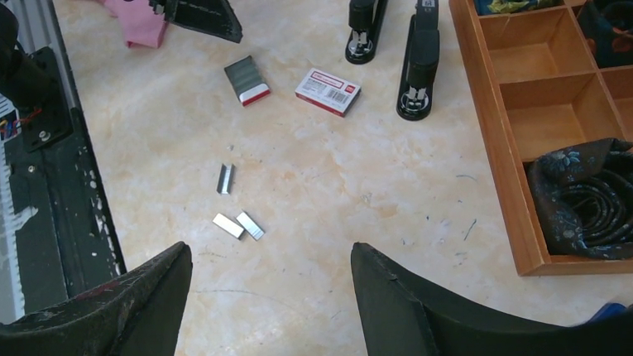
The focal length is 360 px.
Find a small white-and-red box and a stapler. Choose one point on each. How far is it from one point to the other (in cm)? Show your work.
Small white-and-red box: pixel (324, 90), depth ≈ 41.8 cm
Stapler: pixel (414, 101), depth ≈ 38.7 cm
Gap across the image ≈ 9.7 cm
Depth gap = 41.8 - 38.7 = 3.1 cm
Total distance = √(gap across the image² + depth gap²) = √(9.7² + 3.1²) = 10.2 cm
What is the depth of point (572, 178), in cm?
28.3
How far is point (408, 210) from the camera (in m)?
0.354
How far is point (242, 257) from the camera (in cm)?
37.3
